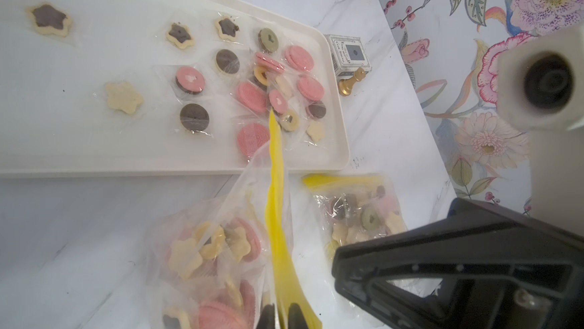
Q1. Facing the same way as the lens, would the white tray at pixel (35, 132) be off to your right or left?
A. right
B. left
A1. B

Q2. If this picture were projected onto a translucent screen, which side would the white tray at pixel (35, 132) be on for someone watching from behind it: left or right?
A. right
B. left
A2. A

